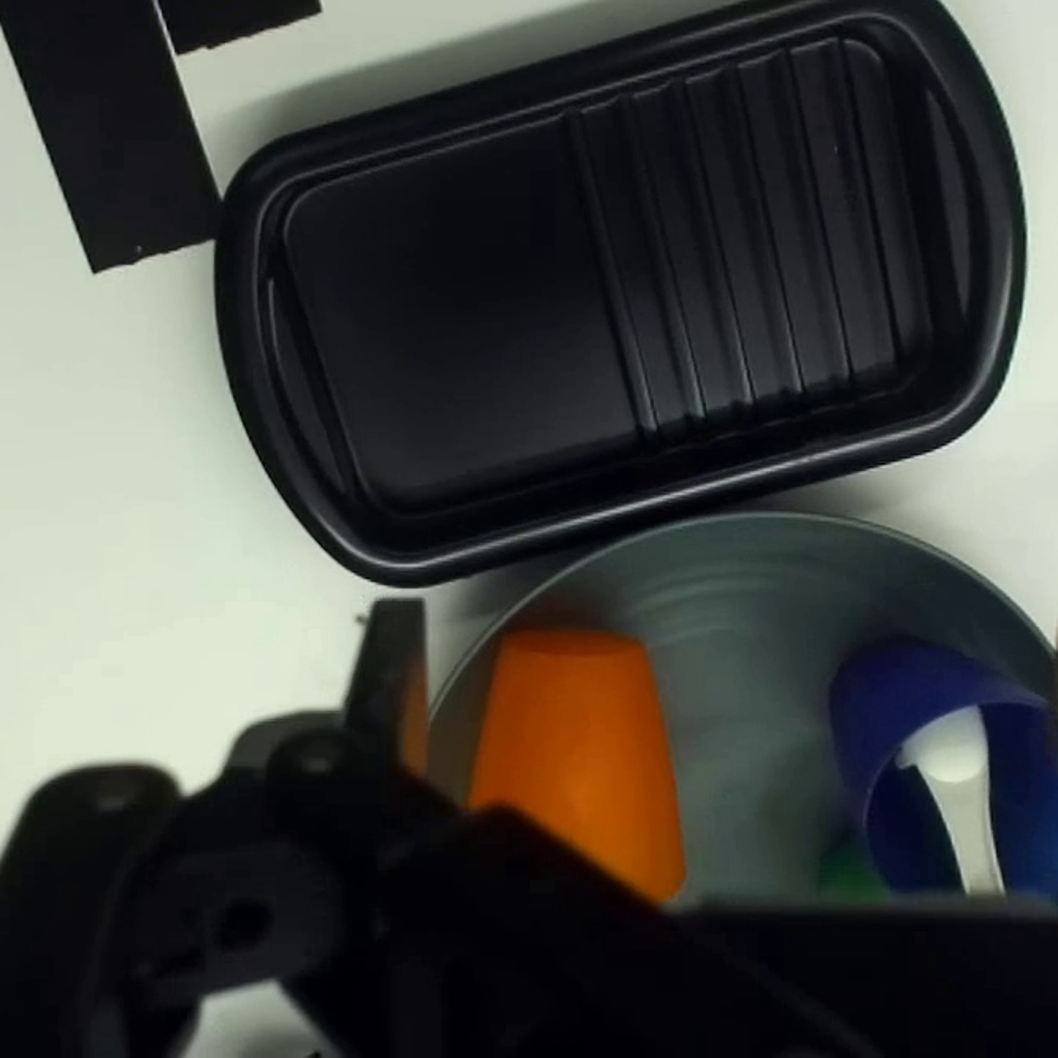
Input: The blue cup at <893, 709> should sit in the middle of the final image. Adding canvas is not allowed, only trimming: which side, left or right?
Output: Left
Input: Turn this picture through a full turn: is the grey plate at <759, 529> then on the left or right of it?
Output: Right
